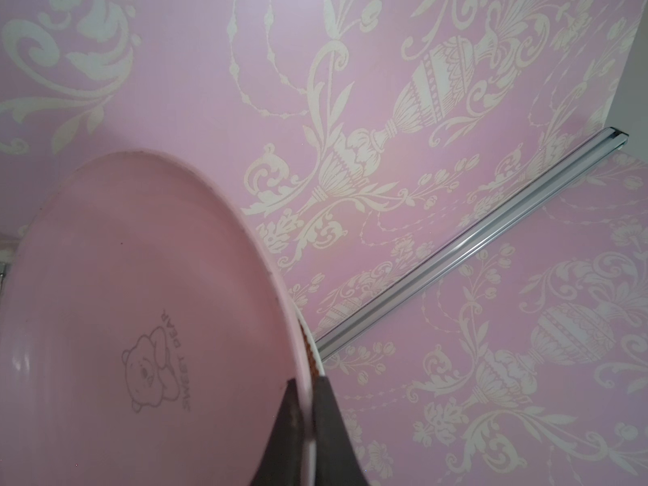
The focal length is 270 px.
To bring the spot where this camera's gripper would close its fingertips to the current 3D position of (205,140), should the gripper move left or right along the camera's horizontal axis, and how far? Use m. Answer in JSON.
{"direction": "left", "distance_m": 0.093}

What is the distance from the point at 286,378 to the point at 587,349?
53.3 cm

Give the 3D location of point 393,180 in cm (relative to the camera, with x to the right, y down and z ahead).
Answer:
(8.8, -7.7, 35.9)

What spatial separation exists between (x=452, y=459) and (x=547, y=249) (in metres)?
0.365

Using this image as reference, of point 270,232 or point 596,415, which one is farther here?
point 596,415

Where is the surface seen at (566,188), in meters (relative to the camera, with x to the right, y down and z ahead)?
(0.435, -0.092, 0.522)

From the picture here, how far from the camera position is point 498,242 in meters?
0.538

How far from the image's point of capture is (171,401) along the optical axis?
0.416 feet

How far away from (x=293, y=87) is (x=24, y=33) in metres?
0.168

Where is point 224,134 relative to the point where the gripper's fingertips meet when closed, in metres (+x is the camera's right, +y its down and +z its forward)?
(-0.079, -0.136, 0.132)

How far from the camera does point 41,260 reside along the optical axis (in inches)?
5.67

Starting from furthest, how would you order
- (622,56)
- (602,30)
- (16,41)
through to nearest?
(622,56)
(602,30)
(16,41)

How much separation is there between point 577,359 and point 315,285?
401mm

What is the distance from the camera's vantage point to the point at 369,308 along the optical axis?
0.568m

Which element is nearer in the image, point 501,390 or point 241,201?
point 241,201

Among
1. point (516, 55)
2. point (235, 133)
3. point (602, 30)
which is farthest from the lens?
point (602, 30)

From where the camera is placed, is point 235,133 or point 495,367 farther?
point 495,367

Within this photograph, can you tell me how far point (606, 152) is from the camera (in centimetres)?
49.6

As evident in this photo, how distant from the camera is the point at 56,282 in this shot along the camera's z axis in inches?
5.78

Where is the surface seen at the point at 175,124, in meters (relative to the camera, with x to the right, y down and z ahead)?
(-0.117, -0.087, 0.205)

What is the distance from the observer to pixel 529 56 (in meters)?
0.325

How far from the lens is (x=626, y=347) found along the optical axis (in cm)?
41.7

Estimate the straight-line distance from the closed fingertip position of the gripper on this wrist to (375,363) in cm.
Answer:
50.5

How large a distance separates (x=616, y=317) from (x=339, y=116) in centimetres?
49.5

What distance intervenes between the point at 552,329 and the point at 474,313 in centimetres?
10.6

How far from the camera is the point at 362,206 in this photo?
1.210 ft

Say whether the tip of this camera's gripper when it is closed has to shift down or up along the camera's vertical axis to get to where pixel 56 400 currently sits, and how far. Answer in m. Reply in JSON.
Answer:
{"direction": "down", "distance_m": 0.036}
